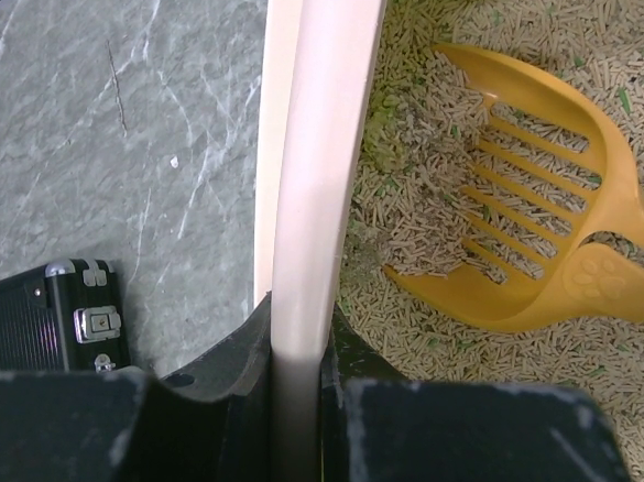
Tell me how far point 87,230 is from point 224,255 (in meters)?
0.160

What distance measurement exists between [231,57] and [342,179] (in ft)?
1.112

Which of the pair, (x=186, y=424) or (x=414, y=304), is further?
(x=414, y=304)

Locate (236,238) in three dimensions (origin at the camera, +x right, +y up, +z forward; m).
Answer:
(-0.070, 0.002, 0.355)

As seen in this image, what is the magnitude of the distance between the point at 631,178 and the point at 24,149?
53.5 centimetres

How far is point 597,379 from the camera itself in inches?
8.55

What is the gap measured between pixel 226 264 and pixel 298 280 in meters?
0.283

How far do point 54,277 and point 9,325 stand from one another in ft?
0.216

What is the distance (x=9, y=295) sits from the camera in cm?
36.1

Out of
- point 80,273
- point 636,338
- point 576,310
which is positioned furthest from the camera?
point 80,273

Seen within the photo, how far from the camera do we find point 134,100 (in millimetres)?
408

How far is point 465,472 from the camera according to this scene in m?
0.029

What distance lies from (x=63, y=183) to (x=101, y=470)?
481mm

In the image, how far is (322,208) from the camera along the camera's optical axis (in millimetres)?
77

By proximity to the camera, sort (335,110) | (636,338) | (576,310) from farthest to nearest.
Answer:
(636,338), (576,310), (335,110)

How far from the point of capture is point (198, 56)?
0.384 meters

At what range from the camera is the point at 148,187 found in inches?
15.49

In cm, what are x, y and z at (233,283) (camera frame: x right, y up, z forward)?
(-7.2, -3.5, 35.2)

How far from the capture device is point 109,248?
1.330 feet

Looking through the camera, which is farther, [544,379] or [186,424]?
[544,379]

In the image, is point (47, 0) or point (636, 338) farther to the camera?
point (47, 0)

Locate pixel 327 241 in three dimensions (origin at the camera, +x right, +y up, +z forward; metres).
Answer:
(0.001, 0.000, 0.079)

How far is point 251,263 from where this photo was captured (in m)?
0.347
